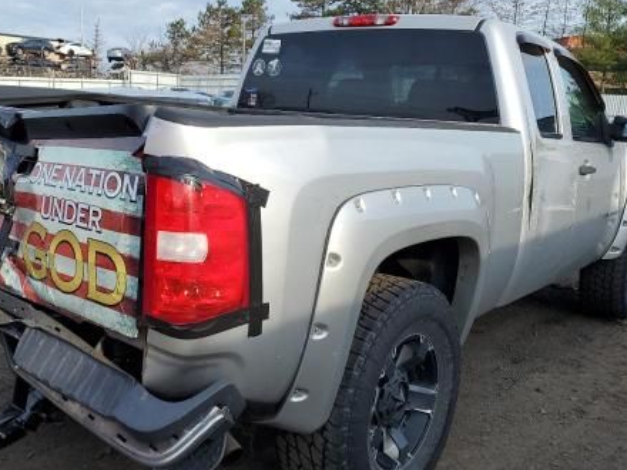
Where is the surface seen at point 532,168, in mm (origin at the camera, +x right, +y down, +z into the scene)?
(1080, -326, 3678)

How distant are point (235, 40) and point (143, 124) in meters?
54.0

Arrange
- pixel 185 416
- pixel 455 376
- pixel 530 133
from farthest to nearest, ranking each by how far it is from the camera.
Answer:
1. pixel 530 133
2. pixel 455 376
3. pixel 185 416

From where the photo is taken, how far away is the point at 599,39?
40502 millimetres

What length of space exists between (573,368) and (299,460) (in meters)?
2.67

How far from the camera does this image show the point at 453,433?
11.8ft

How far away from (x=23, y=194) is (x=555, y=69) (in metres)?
3.09

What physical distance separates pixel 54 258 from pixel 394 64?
235 centimetres

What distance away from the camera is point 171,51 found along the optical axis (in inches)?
2152

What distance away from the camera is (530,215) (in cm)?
372

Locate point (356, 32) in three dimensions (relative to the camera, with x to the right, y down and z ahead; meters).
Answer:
(0.24, -1.16, 4.20)

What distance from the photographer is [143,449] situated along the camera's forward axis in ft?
6.63

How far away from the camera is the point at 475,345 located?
495cm

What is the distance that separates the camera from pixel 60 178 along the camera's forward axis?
235cm

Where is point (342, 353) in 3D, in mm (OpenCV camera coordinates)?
(96, 396, 2421)

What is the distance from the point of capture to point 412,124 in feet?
9.44

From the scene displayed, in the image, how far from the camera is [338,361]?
2410mm

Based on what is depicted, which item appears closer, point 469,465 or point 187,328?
point 187,328

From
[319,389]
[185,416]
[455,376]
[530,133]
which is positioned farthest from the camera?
[530,133]

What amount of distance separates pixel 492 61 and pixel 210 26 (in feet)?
174

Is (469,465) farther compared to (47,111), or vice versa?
(469,465)

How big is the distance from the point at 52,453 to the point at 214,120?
2002 millimetres

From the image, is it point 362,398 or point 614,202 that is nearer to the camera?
point 362,398
